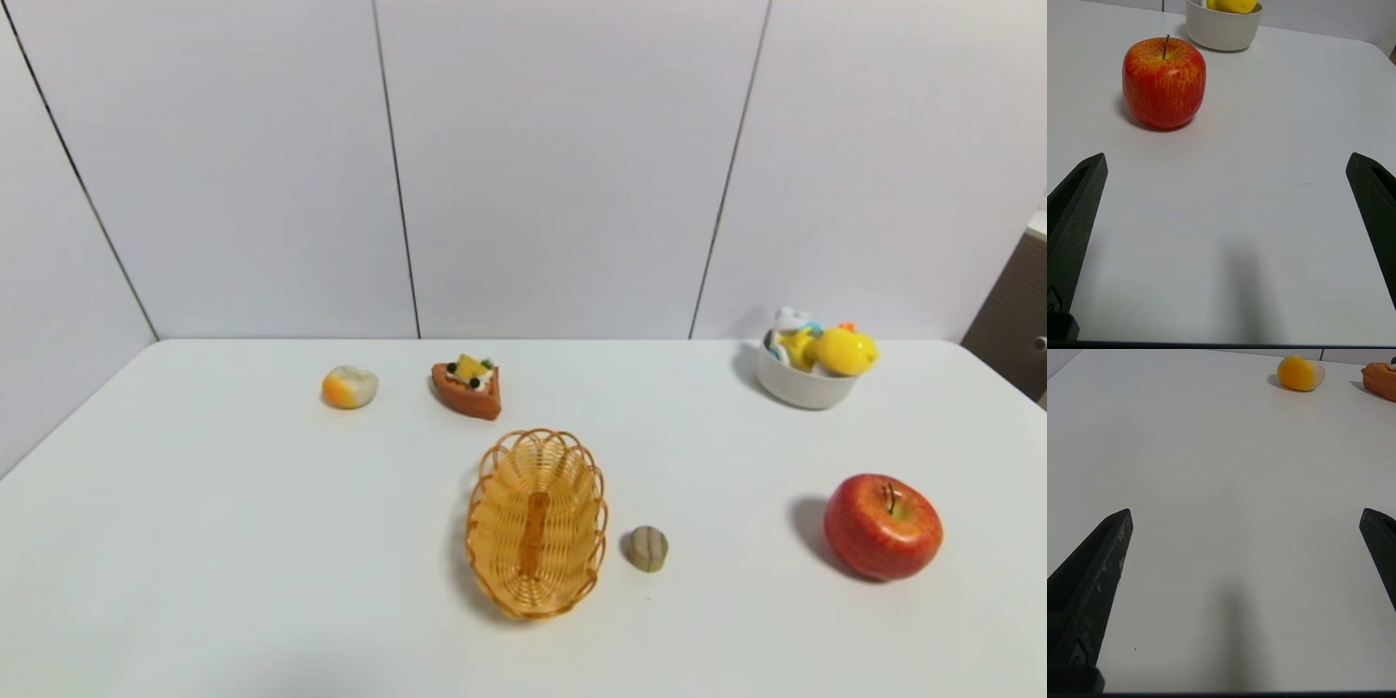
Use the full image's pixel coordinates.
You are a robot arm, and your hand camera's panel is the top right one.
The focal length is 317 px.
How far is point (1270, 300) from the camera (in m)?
0.193
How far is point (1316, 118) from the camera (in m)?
0.361
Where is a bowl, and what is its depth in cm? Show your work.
Position in the image: (1223, 29)
Endpoints: (1185, 24), (1257, 28)
Size in the image = √((1257 - 1185)² + (28 - 24)²) = 72 px
Physical size ≈ 10.8 cm
Distance from the camera = focal length × physical size / size in the image = 317 × 10.8 / 72 = 47.6 cm
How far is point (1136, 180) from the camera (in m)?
0.256
